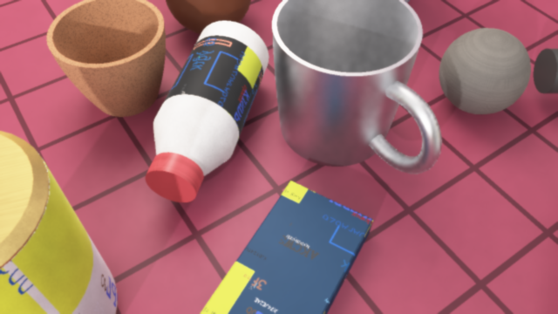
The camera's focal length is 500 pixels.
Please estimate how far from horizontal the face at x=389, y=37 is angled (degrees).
87

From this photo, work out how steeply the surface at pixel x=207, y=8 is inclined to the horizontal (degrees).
78

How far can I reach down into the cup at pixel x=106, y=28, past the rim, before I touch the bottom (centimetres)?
5

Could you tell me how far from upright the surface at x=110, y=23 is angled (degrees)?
11

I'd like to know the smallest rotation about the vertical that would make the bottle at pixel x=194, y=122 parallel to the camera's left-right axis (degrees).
76

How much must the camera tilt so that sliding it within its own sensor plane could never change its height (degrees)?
38

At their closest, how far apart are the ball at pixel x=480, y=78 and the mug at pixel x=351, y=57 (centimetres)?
3

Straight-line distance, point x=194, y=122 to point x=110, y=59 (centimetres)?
12

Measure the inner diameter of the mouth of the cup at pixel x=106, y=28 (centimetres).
7

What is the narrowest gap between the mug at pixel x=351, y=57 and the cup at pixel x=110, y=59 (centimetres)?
7

